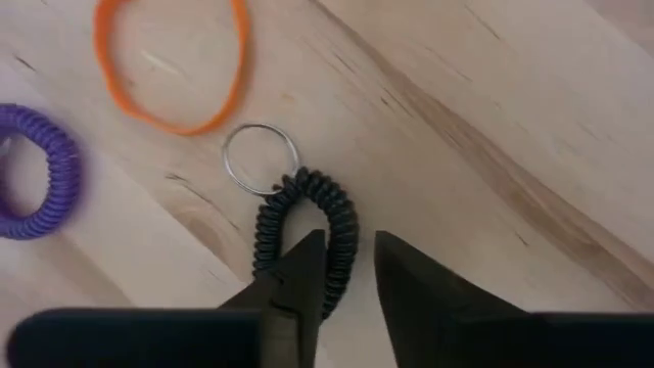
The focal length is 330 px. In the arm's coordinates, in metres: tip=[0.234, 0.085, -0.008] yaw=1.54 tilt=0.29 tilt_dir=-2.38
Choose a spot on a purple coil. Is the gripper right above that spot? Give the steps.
Purple coil: at (24, 122)
Going straight down, the gripper lands at: (356, 242)
Gap right in the image ≈ -0.128 m
Gap up in the image ≈ 0.039 m
Image right, in the arm's axes = (cos(yaw), sin(yaw)) = (cos(1.54), sin(1.54)) = (0.031, 1.000)
Image up, in the arm's axes = (-sin(yaw), cos(yaw)) = (-1.000, 0.031)
Move = gap right × image right + gap up × image up = -0.128 × (0.031, 1.000) + 0.039 × (-1.000, 0.031) = (-0.043, -0.127) m
Goal = tip + move = (0.234, 0.085) + (-0.043, -0.127) = (0.191, -0.042) m
Distance to move = √((-0.043)² + (-0.127)²) = 0.134 m
Lined up (within 0.02 m)? 0.134 ≥ 0.02, so no
